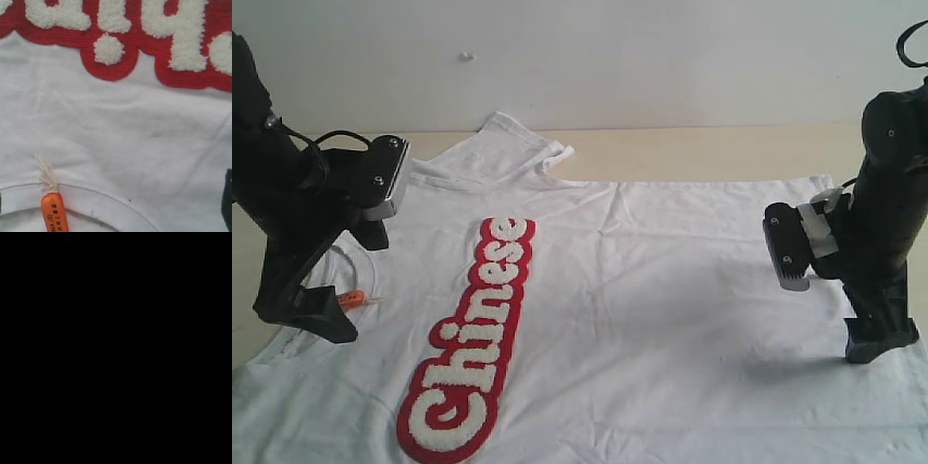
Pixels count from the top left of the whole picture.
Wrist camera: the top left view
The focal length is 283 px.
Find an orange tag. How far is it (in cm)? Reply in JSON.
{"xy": [56, 222], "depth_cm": 19.2}
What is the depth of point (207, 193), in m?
0.196
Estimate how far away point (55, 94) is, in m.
0.194
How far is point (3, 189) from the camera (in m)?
0.206
